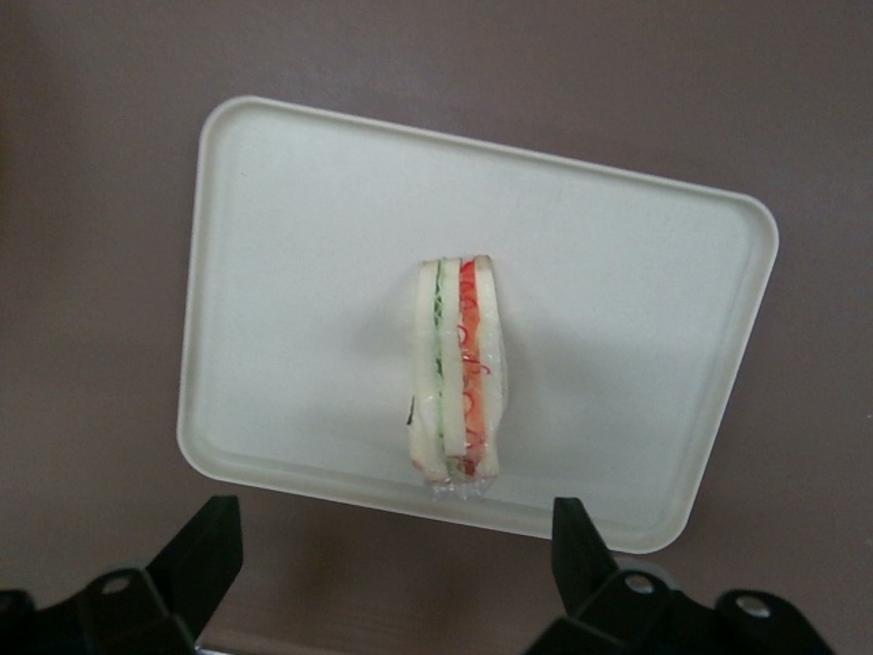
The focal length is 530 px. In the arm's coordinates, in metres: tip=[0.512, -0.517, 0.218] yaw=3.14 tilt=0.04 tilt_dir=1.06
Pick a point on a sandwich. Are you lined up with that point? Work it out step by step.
Sandwich: at (459, 371)
Spot straight below the gripper: (422, 375)
Gap right in the picture ≈ 0.020 m
Gap up in the picture ≈ 0.003 m
Picture right, in the arm's axes = (cos(yaw), sin(yaw)) = (cos(3.14), sin(3.14)) = (-1.000, 0.002)
Picture up, in the arm's axes = (-sin(yaw), cos(yaw)) = (-0.002, -1.000)
Move = gap right × picture right + gap up × picture up = 0.020 × (-1.000, 0.002) + 0.003 × (-0.002, -1.000) = (-0.020, -0.003) m
Target = tip + move = (0.512, -0.517) + (-0.020, -0.003) = (0.492, -0.520) m
Length of the move = √((-0.020)² + (-0.003)²) = 0.02022 m
Lined up (within 0.02 m)? 0.02022 ≥ 0.02, so no
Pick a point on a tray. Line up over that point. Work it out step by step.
Tray: at (285, 219)
Spot straight below the gripper: (422, 375)
Gap right in the picture ≈ -0.093 m
Gap up in the picture ≈ 0.090 m
Picture right, in the arm's axes = (cos(yaw), sin(yaw)) = (cos(3.14), sin(3.14)) = (-1.000, 0.002)
Picture up, in the arm's axes = (-sin(yaw), cos(yaw)) = (-0.002, -1.000)
Move = gap right × picture right + gap up × picture up = -0.093 × (-1.000, 0.002) + 0.090 × (-0.002, -1.000) = (0.093, -0.090) m
Target = tip + move = (0.512, -0.517) + (0.093, -0.090) = (0.605, -0.607) m
Length of the move = √(0.093² + (-0.090)²) = 0.129 m
Already lined up (within 0.02 m)? 0.129 ≥ 0.02, so no
